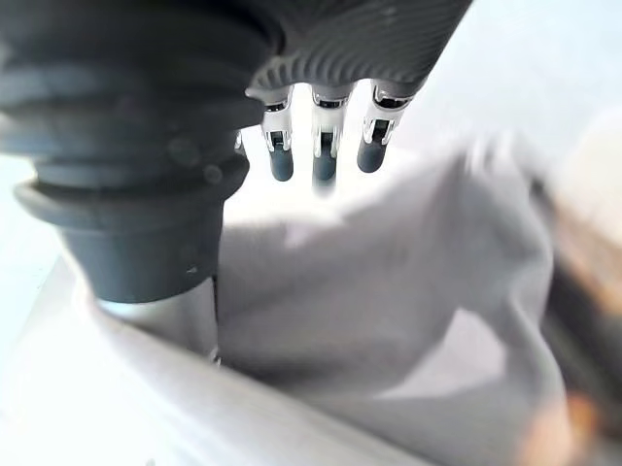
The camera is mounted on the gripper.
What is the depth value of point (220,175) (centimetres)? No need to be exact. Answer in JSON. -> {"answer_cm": 7}
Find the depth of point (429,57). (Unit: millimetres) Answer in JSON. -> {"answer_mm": 85}
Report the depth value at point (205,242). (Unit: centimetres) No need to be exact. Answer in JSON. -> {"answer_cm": 7}
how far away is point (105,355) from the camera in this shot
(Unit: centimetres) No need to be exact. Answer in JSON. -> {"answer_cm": 8}
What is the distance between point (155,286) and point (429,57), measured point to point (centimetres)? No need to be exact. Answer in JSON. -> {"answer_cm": 9}
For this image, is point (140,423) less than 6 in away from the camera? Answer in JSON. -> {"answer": true}
